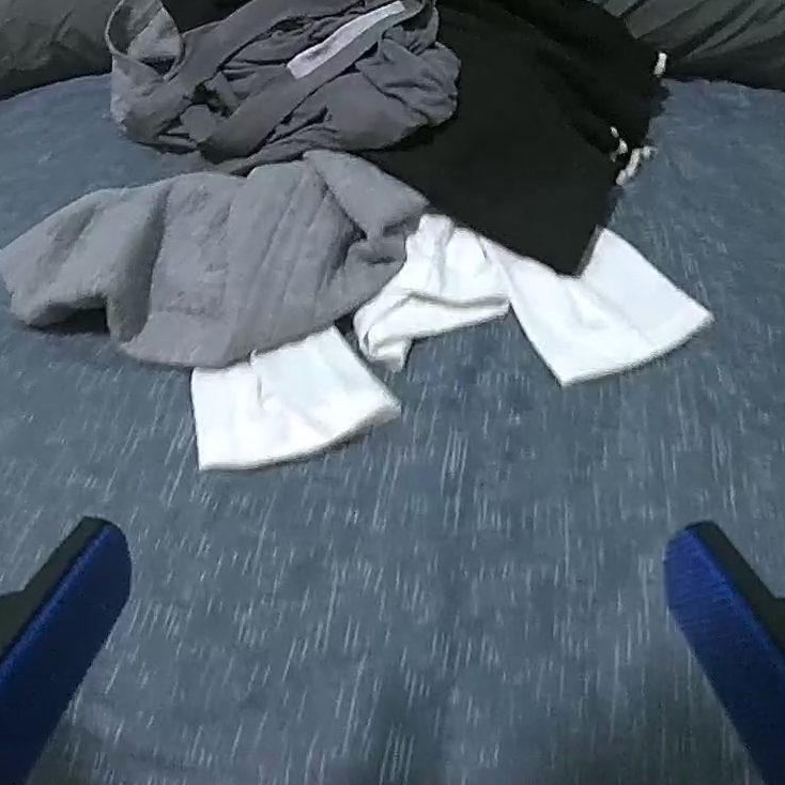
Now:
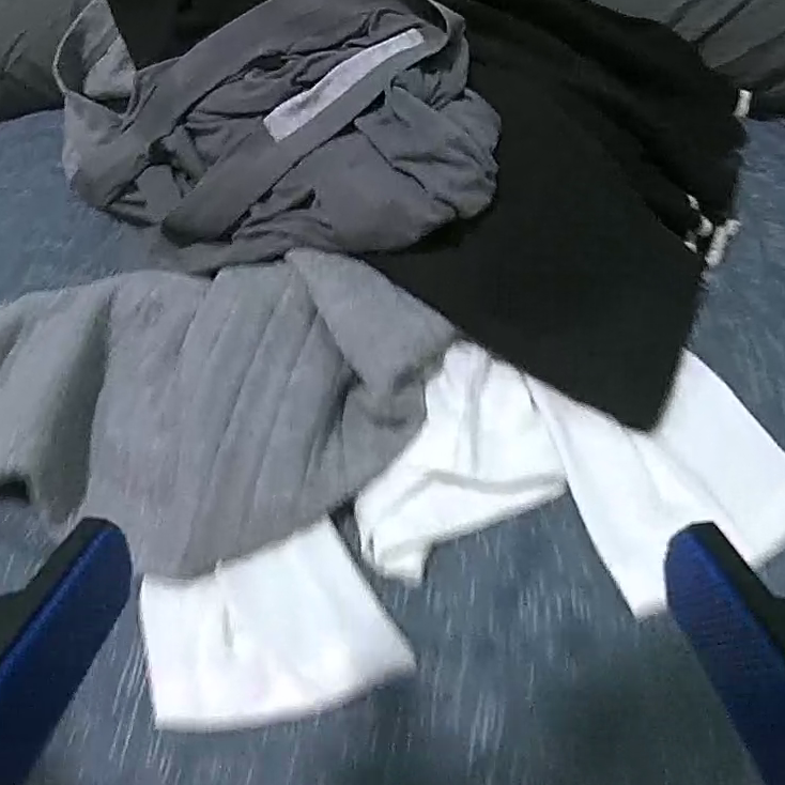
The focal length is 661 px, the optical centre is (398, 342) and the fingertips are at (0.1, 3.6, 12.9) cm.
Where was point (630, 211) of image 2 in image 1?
[562, 131]
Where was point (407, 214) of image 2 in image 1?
[393, 121]
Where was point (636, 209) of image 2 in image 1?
[567, 130]
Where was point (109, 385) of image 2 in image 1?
[167, 247]
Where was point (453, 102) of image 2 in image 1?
[427, 50]
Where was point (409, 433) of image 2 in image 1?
[394, 268]
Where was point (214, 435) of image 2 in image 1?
[253, 265]
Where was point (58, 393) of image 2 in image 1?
[129, 249]
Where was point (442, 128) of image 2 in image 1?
[418, 66]
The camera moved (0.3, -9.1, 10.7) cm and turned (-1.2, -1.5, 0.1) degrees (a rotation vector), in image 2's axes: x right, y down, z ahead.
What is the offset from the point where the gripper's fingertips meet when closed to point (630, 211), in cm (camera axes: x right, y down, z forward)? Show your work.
In image 1: (562, 131)
Lens distortion: too large to triangulate
Depth by eye ~ 32.4 cm
Right of the camera ~ 12.1 cm
Down from the camera ~ -6.8 cm
From the fingertips = (right, down, depth) - fingertips = (12.1, -6.8, 32.4) - (0.1, 3.6, 12.9) = (12.0, -10.4, 19.5) cm
Is that point where the fingertips would close? no
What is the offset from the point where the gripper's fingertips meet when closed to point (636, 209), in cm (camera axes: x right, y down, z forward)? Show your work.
In image 1: (567, 130)
Lens distortion: too large to triangulate
Depth by eye ~ 32.6 cm
Right of the camera ~ 12.5 cm
Down from the camera ~ -7.0 cm
From the fingertips = (right, down, depth) - fingertips = (12.5, -7.0, 32.6) - (0.1, 3.6, 12.9) = (12.4, -10.6, 19.7) cm
Is that point where the fingertips would close? no
